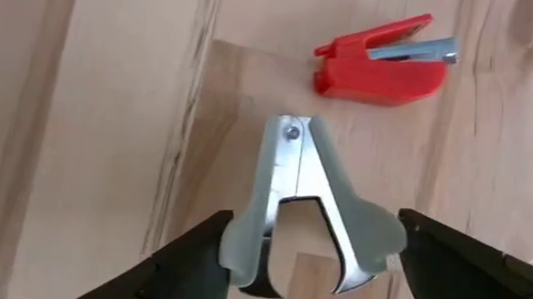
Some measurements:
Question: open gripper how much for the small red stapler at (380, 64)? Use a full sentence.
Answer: The breadth of the small red stapler at (380, 64) is about 26 millimetres.

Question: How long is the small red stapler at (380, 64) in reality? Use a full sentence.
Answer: The estimated length of the small red stapler at (380, 64) is 48 millimetres.

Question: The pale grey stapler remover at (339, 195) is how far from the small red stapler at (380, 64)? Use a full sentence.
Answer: The pale grey stapler remover at (339, 195) lies at a distance from the small red stapler at (380, 64) of about 43 millimetres.

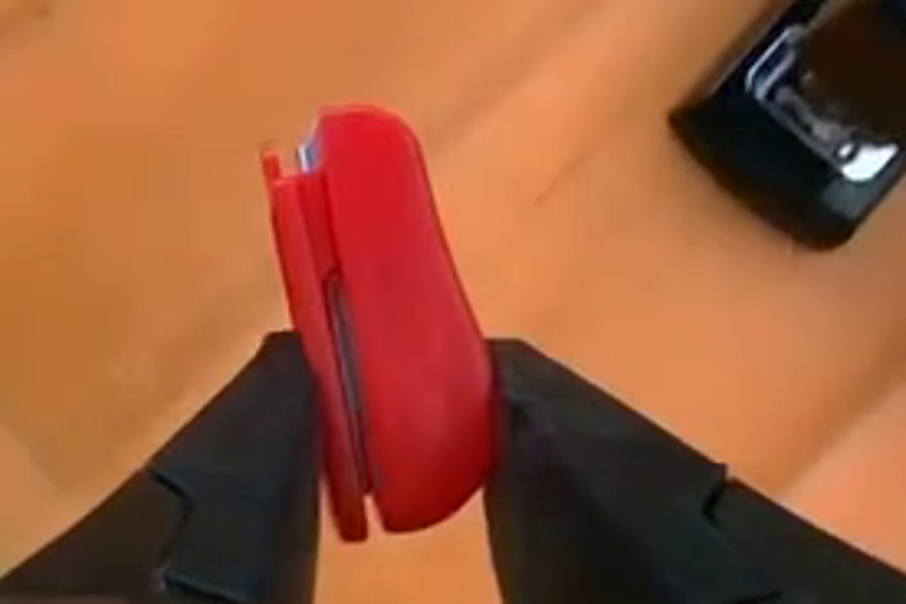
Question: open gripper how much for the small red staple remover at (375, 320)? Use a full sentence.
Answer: The breadth of the small red staple remover at (375, 320) is about 15 millimetres.

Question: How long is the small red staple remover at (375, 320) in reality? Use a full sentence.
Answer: The estimated length of the small red staple remover at (375, 320) is 39 millimetres.

